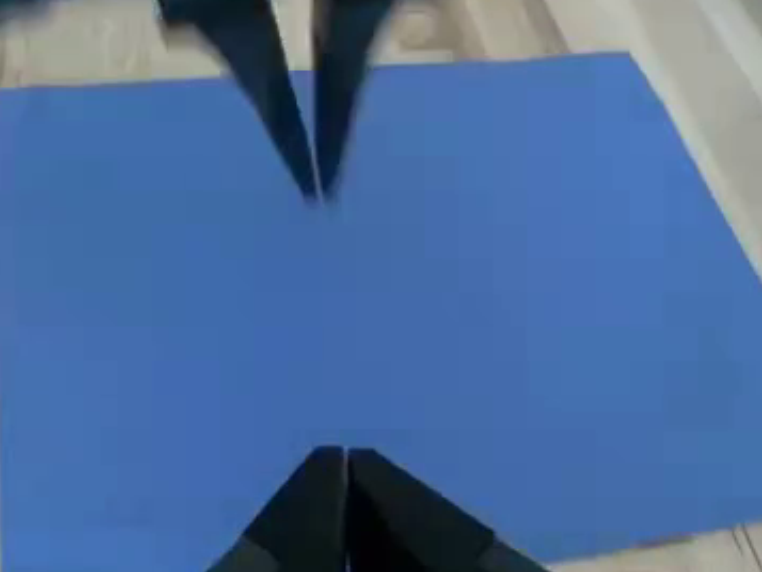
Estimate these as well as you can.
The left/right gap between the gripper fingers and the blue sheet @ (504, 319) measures 7.3 cm right.
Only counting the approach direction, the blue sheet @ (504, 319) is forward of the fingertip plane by 16.1 cm.
